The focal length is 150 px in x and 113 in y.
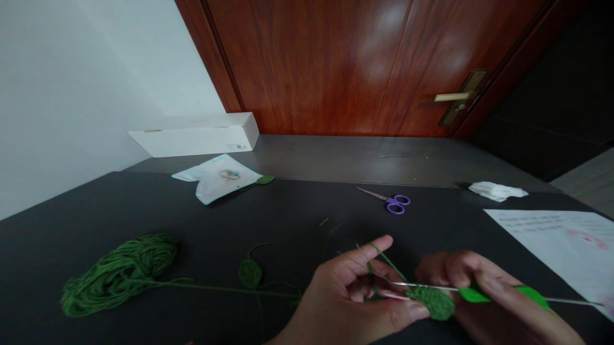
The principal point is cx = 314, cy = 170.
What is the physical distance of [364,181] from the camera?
40.4 centimetres

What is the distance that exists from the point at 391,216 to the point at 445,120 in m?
0.63

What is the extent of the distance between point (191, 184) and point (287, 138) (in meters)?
0.45

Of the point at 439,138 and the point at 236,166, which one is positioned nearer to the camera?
the point at 236,166

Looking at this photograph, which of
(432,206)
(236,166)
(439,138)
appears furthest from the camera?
(439,138)

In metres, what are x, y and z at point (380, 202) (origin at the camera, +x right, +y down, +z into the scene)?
(0.145, 0.094, 0.333)

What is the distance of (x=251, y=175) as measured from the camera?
425 mm

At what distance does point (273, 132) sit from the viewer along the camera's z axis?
759 mm

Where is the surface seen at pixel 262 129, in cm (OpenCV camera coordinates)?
(-26.6, -26.7, 76.7)

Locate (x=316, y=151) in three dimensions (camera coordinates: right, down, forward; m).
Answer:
(0.006, -0.091, 0.564)

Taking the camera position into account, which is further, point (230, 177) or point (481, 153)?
point (481, 153)

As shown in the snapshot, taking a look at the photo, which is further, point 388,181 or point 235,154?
point 235,154

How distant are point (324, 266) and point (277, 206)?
8.12 inches

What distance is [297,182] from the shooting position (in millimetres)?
405

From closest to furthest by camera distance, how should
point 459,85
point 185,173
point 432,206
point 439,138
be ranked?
point 432,206
point 185,173
point 459,85
point 439,138

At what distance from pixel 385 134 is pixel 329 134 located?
0.26m

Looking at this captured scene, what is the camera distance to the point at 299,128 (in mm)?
728

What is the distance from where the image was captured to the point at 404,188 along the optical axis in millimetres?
372

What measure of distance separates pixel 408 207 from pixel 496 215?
0.547 ft

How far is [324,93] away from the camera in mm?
599

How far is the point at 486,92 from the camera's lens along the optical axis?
0.52 m

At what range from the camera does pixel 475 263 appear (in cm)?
13.0

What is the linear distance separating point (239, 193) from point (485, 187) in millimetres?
568
